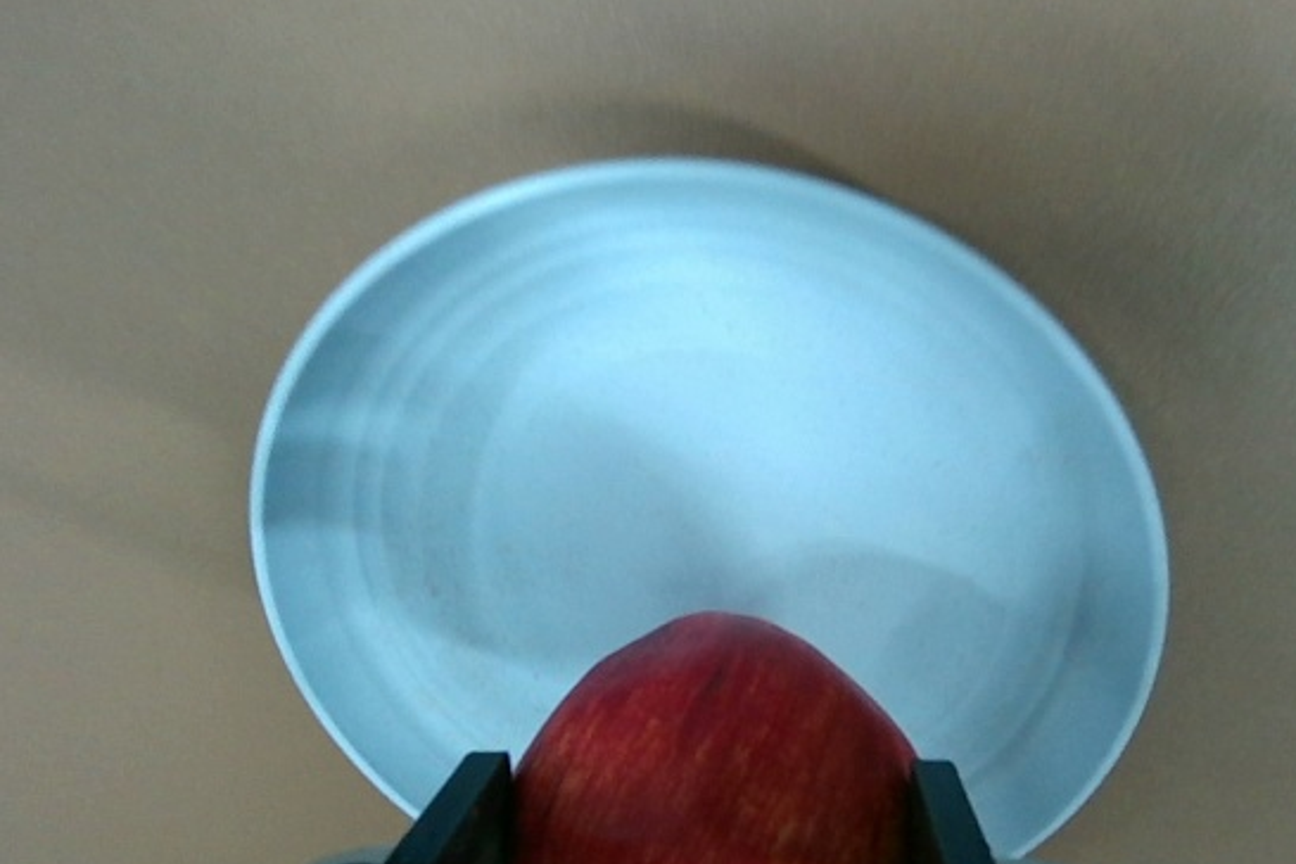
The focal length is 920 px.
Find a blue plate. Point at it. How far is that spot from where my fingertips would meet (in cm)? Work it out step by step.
Where the fingertips would meet: at (709, 830), depth ≈ 16.4 cm
Blue plate: at (625, 395), depth ≈ 20.4 cm
Ahead = object depth - fingertip depth = 20.4 - 16.4 = 4.0 cm
Right of the fingertips ≈ -2.1 cm
Down from the fingertips ≈ -8.2 cm
Total distance = √(ahead² + right² + down²) = √(4.0² + (-2.1)² + (-8.2)²) = 9.4 cm
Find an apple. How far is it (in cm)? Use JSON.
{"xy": [715, 782], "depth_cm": 13.0}
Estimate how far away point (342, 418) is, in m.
0.20
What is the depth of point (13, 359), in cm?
21.9
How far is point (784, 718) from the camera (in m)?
0.14
